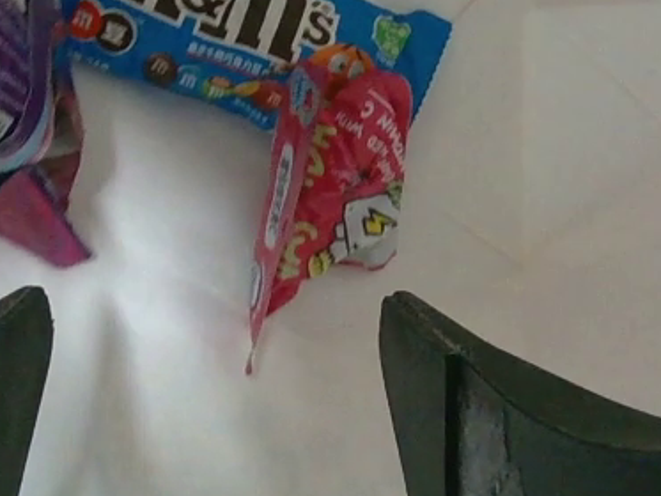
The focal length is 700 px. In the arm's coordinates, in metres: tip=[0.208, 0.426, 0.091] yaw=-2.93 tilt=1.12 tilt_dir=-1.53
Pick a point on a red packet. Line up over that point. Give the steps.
Red packet: at (309, 78)
Where the gripper would land: (149, 316)
Error right in the picture ≈ 0.043 m
Error up in the picture ≈ 0.075 m
Picture right, in the arm's axes = (cos(yaw), sin(yaw)) = (cos(-2.93), sin(-2.93)) = (-0.978, -0.210)
Picture up, in the arm's axes = (-sin(yaw), cos(yaw)) = (0.210, -0.978)
Move = error right × picture right + error up × picture up = 0.043 × (-0.978, -0.210) + 0.075 × (0.210, -0.978) = (-0.026, -0.082) m
Target = tip + move = (0.208, 0.426) + (-0.026, -0.082) = (0.182, 0.344) m
Length of the move = √((-0.026)² + (-0.082)²) = 0.086 m
Lined up to begin with (within 0.02 m)? 0.086 ≥ 0.02, so no
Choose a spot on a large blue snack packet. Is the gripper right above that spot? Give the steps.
Large blue snack packet: at (176, 7)
Where the gripper would land: (149, 316)
Error right in the picture ≈ 0.000 m
Error up in the picture ≈ 0.093 m
Picture right, in the arm's axes = (cos(yaw), sin(yaw)) = (cos(-2.93), sin(-2.93)) = (-0.978, -0.210)
Picture up, in the arm's axes = (-sin(yaw), cos(yaw)) = (0.210, -0.978)
Move = error right × picture right + error up × picture up = 0.000 × (-0.978, -0.210) + 0.093 × (0.210, -0.978) = (0.020, -0.091) m
Target = tip + move = (0.208, 0.426) + (0.020, -0.091) = (0.228, 0.335) m
Length of the move = √(0.020² + (-0.091)²) = 0.093 m
Lined up (within 0.02 m)? 0.093 ≥ 0.02, so no
